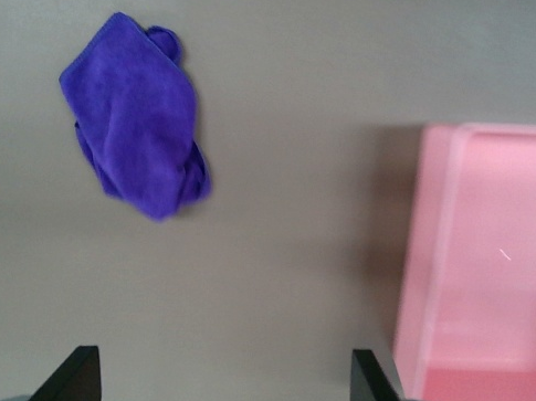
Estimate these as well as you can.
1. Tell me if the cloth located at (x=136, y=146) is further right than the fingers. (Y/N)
N
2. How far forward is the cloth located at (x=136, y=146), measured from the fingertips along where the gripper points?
0.284m
